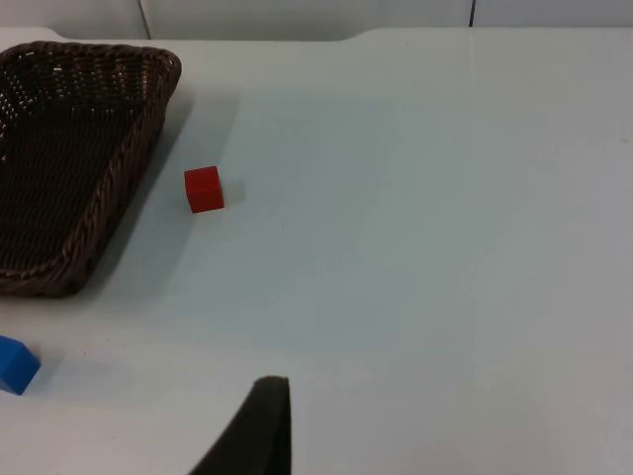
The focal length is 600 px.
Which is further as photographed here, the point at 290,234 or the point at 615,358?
the point at 290,234

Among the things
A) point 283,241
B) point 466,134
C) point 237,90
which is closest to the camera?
point 283,241

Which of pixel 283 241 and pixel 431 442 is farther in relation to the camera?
pixel 283 241

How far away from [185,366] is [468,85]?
1.416 ft

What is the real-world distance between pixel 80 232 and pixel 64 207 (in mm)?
113

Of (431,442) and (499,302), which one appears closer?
(431,442)

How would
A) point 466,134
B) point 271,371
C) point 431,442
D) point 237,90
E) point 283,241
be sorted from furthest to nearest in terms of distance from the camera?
point 237,90
point 466,134
point 283,241
point 271,371
point 431,442

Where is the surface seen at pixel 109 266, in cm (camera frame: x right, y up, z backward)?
(-17.8, -1.1, -52.2)

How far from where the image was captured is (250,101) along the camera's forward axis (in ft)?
2.19

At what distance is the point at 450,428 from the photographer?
40.7 centimetres

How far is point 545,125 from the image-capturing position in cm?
61.1

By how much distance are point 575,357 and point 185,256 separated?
320 mm

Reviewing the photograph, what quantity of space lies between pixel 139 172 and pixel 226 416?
0.25m

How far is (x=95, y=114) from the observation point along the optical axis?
0.65 metres

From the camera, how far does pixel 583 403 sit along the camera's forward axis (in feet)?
1.36

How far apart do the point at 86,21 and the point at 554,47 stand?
1.869 ft

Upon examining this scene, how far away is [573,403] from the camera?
0.41m

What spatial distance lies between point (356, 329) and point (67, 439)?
0.719 ft

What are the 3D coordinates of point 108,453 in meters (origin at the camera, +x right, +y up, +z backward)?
(-0.140, -0.135, -0.412)

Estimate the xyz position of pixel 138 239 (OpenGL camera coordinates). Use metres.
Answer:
(-0.158, 0.013, -0.540)

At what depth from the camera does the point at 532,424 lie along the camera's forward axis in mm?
406

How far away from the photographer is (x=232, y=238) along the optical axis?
0.54m

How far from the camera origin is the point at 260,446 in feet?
0.29
